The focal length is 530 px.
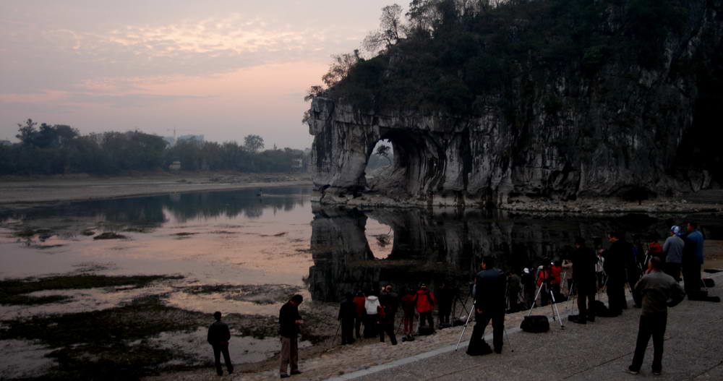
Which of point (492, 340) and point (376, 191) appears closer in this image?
point (492, 340)

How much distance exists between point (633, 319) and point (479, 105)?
184 feet

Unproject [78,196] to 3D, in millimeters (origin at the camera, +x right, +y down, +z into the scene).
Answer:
(-42578, 870, 79750)

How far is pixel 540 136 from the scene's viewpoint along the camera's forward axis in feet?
205

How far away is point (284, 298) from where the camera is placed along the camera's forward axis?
2102 centimetres

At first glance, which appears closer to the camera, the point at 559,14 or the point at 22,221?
the point at 22,221

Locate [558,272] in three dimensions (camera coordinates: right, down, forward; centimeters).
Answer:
(600, 249, 1614)

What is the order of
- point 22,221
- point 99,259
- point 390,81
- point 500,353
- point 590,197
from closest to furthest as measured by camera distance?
point 500,353
point 99,259
point 22,221
point 590,197
point 390,81

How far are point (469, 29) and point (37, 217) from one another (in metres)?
55.9

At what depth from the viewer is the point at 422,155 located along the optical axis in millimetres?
73125

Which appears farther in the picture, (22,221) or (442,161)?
(442,161)

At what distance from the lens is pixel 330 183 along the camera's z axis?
7425 centimetres

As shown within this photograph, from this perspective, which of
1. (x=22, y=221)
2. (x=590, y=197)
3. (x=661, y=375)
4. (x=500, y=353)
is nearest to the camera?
(x=661, y=375)

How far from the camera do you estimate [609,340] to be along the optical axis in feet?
33.1

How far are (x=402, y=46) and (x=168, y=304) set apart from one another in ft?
192

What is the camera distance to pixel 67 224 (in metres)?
47.4

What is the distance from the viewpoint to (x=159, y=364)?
45.9 ft

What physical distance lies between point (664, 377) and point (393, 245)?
90.0ft

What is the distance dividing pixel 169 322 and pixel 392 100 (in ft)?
176

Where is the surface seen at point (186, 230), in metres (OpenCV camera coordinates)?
(-14.79, 3.35, 44.72)

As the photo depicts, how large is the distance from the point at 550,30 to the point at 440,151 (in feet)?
65.5

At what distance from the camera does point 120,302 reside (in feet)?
68.4

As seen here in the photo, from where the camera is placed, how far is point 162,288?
23.5m
